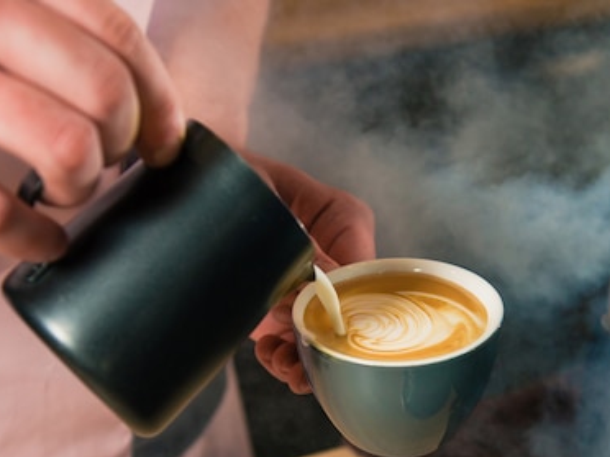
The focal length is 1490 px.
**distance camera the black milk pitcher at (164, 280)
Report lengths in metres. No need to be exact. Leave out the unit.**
0.58

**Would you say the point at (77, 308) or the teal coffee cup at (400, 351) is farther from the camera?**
teal coffee cup at (400, 351)

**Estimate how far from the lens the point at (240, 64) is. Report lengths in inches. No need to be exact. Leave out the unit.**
37

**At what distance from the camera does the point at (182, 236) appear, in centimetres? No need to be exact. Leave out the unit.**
58

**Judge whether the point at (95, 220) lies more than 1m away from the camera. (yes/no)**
no

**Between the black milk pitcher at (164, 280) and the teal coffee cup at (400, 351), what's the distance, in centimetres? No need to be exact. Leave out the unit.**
14

